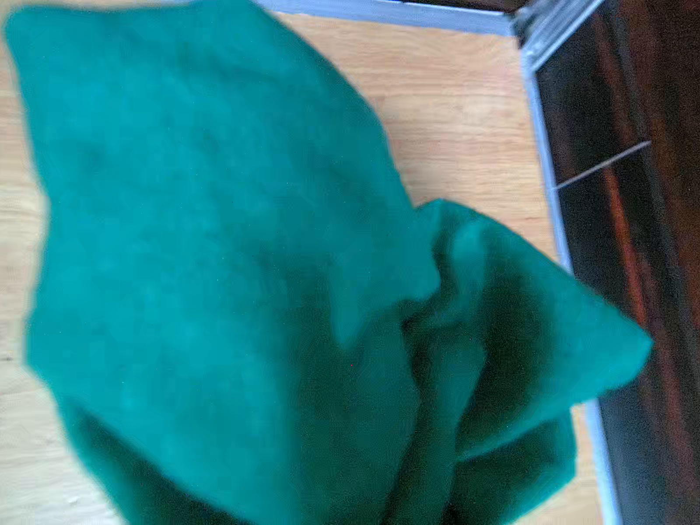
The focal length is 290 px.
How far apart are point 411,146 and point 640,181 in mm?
174

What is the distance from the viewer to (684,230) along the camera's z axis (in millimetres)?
189

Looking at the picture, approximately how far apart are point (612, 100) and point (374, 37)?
18.6 cm

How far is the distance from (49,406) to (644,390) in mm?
362

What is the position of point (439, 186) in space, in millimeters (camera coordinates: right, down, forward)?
(61, -48, 195)

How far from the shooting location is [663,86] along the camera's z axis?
0.625 ft

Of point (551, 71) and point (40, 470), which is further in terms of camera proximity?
point (551, 71)

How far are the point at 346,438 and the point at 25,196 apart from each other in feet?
0.58

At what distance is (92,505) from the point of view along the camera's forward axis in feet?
0.46

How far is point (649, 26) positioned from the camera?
7.54 inches

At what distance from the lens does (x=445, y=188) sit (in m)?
0.20

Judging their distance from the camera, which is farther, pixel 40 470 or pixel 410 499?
pixel 40 470

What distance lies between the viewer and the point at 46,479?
138 mm

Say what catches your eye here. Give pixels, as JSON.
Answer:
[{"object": "green cloth", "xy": [232, 272]}]

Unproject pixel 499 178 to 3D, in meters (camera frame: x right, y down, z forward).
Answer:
(0.107, -0.057, 0.206)

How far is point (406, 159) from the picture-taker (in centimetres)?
19.3

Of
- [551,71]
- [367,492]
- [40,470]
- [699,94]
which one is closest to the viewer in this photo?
[367,492]

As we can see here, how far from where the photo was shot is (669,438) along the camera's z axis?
19.7 cm
